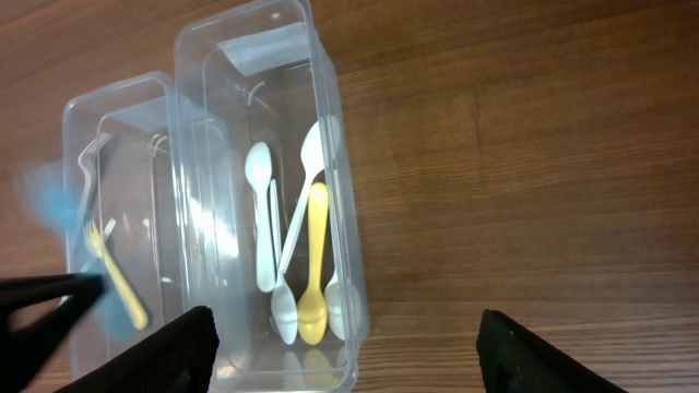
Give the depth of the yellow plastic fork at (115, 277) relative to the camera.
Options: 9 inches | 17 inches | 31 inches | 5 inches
17 inches

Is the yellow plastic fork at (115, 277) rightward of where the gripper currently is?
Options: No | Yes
No

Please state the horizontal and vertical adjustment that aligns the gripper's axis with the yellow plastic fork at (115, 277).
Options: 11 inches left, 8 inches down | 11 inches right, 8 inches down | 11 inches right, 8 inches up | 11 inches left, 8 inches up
11 inches left, 8 inches down

